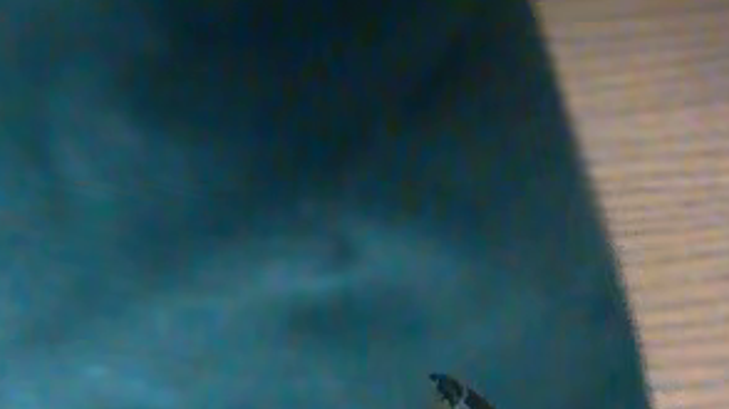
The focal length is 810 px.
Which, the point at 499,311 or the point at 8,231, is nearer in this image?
the point at 8,231

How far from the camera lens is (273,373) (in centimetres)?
19.8

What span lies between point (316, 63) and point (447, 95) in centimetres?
3.2

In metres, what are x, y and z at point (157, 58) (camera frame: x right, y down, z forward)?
(-0.047, -0.033, 0.177)

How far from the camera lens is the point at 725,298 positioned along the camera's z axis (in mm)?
220

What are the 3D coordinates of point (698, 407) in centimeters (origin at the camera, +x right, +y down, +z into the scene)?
(8.1, 5.0, 22.4)

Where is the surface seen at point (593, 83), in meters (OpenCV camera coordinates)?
(0.053, -0.029, 0.203)

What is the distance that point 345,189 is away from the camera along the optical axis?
19.0cm

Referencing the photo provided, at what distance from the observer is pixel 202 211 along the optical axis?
18.5 centimetres

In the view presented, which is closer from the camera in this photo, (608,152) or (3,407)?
(3,407)

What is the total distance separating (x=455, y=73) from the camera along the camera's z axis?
0.193m

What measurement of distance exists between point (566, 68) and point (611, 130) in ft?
0.061

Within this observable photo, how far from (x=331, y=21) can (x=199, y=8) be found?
3.0 cm

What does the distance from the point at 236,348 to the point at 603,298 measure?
0.090 metres

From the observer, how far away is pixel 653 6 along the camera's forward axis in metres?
0.202

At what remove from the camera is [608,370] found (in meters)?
0.216

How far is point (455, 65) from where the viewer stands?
0.193 meters

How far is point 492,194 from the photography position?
200mm

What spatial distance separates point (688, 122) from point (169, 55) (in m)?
0.124

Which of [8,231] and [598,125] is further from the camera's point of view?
[598,125]

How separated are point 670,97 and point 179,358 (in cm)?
13.2
